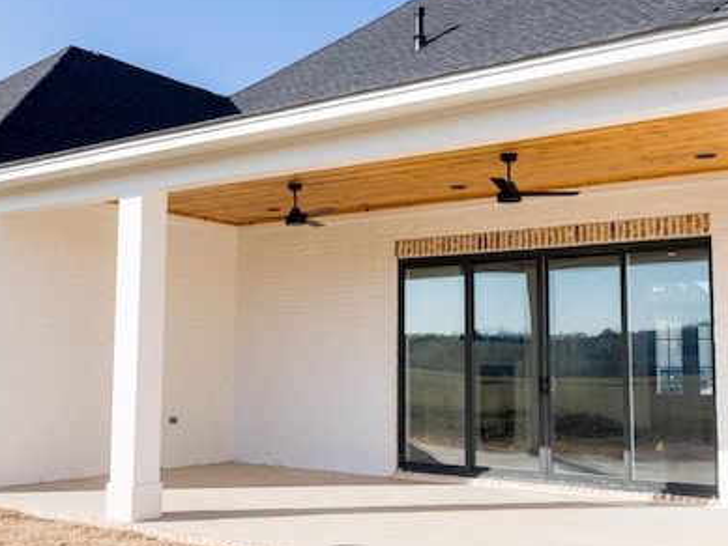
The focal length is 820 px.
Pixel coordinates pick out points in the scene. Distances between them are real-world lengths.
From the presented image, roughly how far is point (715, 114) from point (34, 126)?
25.0 feet

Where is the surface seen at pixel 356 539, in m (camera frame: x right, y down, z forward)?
(-0.06, 1.96, 6.08)

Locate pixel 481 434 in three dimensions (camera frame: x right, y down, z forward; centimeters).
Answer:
(131, 180, 922)

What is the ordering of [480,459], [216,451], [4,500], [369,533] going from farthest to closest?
1. [216,451]
2. [480,459]
3. [4,500]
4. [369,533]

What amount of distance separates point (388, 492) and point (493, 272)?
2702mm

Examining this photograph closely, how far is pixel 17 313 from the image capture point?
881 cm

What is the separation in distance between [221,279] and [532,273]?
4.25 metres

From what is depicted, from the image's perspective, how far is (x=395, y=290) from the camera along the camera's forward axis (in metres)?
9.87

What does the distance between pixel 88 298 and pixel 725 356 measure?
6811 millimetres

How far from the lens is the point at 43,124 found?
9954mm

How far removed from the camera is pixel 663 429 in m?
8.04

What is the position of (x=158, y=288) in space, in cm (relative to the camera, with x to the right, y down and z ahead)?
(-181, 14, 719)

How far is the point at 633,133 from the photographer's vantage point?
6233 millimetres

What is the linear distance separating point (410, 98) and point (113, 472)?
4081 millimetres

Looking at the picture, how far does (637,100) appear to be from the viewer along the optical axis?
4931 millimetres

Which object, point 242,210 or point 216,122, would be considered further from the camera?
point 242,210

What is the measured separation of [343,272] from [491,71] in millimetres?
5442

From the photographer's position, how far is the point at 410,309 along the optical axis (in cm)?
984

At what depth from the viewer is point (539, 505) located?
761 cm

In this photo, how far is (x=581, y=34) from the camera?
6.67 metres

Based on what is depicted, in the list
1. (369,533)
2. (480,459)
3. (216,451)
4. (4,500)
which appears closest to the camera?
(369,533)

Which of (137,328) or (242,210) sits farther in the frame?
(242,210)
